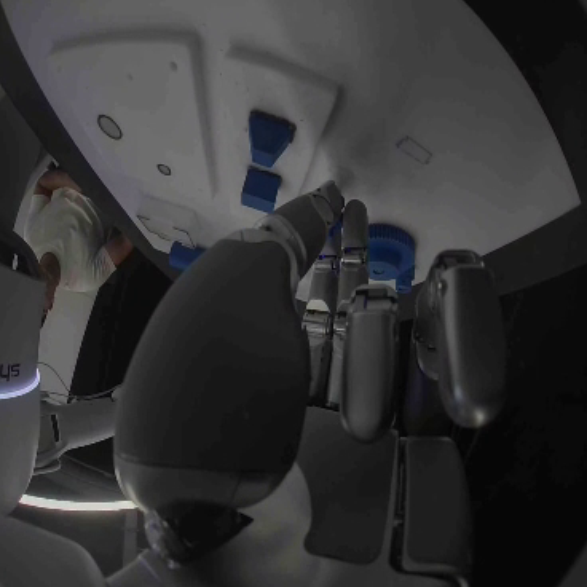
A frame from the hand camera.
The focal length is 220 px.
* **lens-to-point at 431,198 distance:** 0.116 metres.
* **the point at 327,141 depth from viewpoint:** 0.106 metres.
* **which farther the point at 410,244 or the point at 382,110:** The point at 410,244.
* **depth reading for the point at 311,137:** 0.096 metres.
